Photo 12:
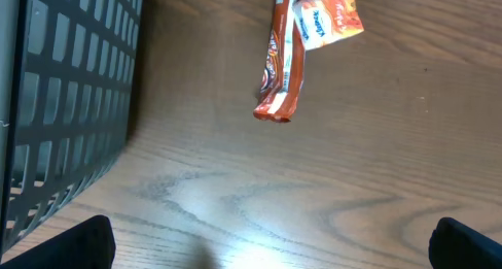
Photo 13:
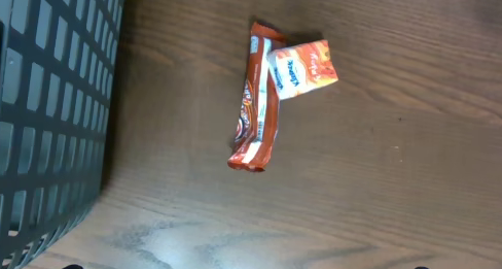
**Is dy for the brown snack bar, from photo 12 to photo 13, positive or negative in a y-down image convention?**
Positive

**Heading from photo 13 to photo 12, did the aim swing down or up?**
Down

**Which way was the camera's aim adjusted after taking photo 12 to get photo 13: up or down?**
Up

